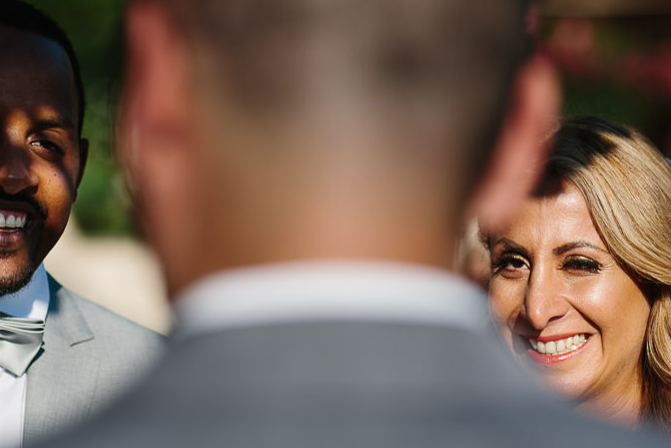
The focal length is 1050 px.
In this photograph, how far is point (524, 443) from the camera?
109 cm

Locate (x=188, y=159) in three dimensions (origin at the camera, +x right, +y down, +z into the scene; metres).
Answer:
(-0.17, -0.07, 1.20)

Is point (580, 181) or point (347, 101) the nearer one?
point (347, 101)

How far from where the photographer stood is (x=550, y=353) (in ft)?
11.8

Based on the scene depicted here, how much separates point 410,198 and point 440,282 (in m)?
0.10

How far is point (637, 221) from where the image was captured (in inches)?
141

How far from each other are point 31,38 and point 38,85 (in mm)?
163

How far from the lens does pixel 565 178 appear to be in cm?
368

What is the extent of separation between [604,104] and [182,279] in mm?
11969

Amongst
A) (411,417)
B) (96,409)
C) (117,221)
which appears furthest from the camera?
(117,221)

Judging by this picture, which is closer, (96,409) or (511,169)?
(511,169)

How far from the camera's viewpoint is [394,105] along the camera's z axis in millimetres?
1148

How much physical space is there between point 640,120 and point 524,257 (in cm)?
974

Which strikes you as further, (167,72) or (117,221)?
(117,221)

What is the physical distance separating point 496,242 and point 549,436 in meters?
2.66

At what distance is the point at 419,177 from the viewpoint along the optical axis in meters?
1.16

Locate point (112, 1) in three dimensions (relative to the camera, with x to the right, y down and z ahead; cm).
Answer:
(-339, -338, 1598)

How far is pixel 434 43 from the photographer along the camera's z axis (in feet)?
3.82

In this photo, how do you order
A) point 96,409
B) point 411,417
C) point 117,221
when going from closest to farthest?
point 411,417 → point 96,409 → point 117,221

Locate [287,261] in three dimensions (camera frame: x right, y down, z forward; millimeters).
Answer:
(-51, 40, 1135)

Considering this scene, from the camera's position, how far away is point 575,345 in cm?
360

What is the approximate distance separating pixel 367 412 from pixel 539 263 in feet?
8.66

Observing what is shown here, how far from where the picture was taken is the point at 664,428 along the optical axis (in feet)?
12.1
